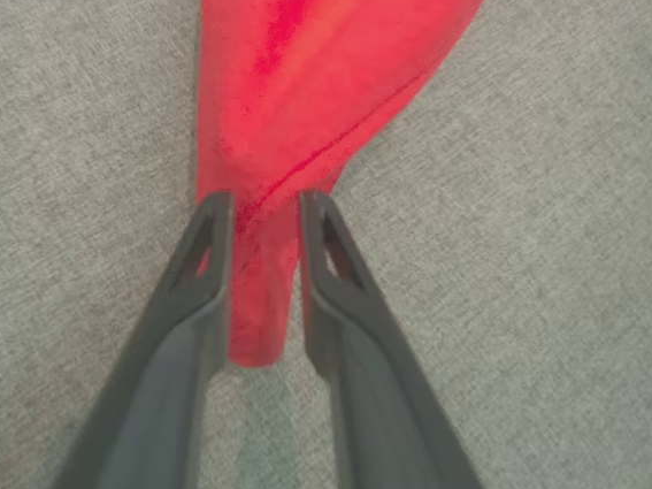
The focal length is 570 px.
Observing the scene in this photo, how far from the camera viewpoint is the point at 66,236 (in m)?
0.134

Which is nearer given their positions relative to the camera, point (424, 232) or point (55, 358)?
point (55, 358)

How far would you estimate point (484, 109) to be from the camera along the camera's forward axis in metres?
0.185

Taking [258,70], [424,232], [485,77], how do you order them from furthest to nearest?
[485,77]
[424,232]
[258,70]

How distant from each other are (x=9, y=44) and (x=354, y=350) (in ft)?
0.429

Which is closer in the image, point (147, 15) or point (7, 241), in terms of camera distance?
point (7, 241)

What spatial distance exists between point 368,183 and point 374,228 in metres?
0.013

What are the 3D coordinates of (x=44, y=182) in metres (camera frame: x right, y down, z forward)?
(-0.072, -0.015, 0.135)

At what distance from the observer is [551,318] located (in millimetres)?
179

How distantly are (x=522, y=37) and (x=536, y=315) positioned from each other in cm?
9.6

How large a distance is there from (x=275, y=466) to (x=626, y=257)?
130 mm

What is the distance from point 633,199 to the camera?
20.0cm

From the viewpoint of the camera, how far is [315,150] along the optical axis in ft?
0.372

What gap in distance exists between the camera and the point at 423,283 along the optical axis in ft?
0.542

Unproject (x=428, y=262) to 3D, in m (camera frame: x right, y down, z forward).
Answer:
(0.029, 0.005, 0.167)

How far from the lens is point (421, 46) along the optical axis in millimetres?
120

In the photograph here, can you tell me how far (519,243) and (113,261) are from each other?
0.119 m

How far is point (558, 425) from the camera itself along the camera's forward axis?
17.5cm

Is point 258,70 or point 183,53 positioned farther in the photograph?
point 183,53

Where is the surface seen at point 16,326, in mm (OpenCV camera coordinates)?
(-72, 20, 126)

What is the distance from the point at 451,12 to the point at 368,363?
8.6 centimetres

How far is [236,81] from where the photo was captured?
11.1 centimetres

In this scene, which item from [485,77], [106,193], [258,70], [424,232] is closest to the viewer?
[258,70]
